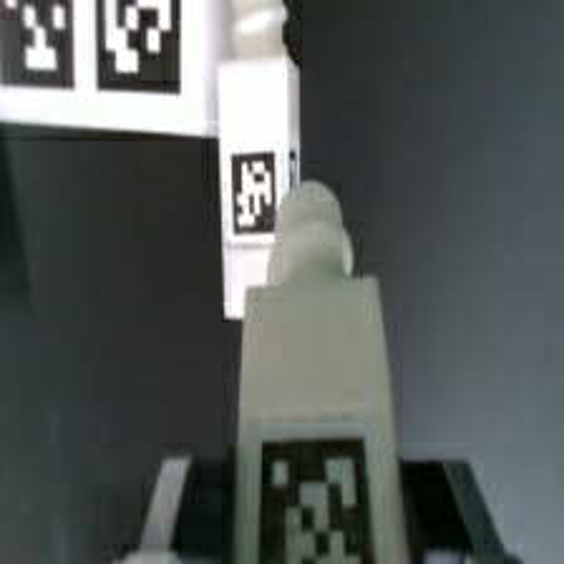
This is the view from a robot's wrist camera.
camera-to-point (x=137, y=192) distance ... 21.0 cm
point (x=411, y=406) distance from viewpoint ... 19.6 cm
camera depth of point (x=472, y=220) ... 18.2 cm
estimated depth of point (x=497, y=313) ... 18.4 cm
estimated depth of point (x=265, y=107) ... 16.2 cm
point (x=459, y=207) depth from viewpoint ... 18.2 cm
